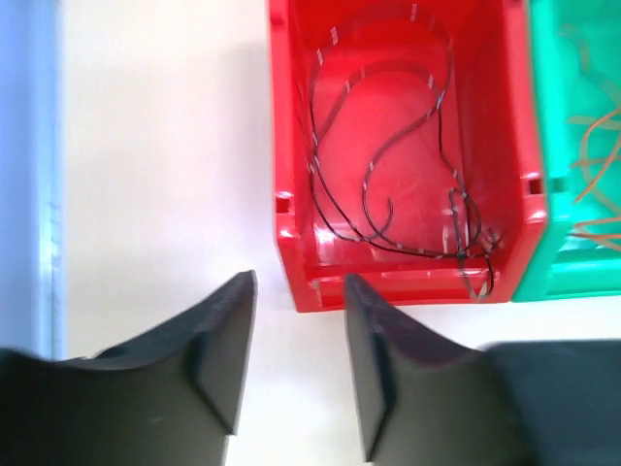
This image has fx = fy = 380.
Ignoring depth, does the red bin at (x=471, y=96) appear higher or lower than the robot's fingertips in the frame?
In the frame, the red bin at (x=471, y=96) appears higher than the robot's fingertips.
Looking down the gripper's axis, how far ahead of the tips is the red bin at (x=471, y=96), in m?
Roughly 0.122 meters.
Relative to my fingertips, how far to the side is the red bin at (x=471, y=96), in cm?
For the red bin at (x=471, y=96): 9.9 centimeters right.
